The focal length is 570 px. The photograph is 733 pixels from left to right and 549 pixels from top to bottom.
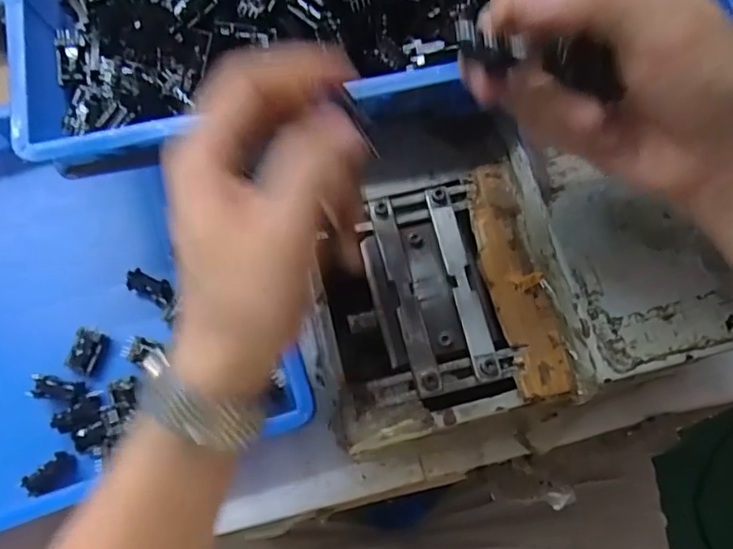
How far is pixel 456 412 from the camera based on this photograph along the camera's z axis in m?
0.323

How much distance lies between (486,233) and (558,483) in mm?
181

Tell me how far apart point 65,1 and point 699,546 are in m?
0.734

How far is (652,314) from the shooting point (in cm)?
32.0

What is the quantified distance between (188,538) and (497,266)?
21.9 cm

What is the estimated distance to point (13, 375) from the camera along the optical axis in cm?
43.6

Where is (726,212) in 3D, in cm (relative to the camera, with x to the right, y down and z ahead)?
(16.0, -2.8, 25.5)

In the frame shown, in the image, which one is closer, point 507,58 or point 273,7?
point 507,58

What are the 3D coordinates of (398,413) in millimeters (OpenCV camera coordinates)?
(18, 77, 317)

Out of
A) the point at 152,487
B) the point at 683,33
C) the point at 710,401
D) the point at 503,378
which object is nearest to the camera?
the point at 683,33

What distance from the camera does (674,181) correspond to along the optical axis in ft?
0.821

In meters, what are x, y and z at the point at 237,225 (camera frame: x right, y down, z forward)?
(-0.051, -0.019, 0.224)

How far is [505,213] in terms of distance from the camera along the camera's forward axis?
352 mm

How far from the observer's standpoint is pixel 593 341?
0.316 meters

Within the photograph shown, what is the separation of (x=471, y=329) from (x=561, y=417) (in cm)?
11.3

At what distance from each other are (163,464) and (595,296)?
0.785 ft

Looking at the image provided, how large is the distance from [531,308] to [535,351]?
0.087ft

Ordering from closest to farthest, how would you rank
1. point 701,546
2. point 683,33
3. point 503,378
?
point 683,33 < point 503,378 < point 701,546

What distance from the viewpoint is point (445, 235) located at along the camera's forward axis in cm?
34.3

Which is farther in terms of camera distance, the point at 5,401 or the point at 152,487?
the point at 5,401

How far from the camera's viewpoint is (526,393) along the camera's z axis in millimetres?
320

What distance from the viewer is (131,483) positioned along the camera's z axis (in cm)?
23.7

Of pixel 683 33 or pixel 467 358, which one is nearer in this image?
pixel 683 33
